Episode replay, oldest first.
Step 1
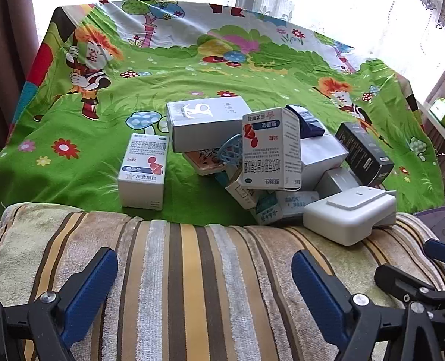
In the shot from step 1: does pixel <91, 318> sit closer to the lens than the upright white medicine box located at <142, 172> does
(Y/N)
Y

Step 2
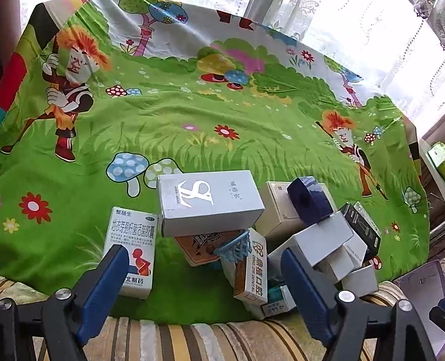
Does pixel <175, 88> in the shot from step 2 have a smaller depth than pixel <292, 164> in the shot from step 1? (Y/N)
N

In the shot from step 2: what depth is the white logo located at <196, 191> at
Approximately 18.1 cm

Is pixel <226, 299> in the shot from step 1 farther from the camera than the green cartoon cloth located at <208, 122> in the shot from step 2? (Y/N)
N

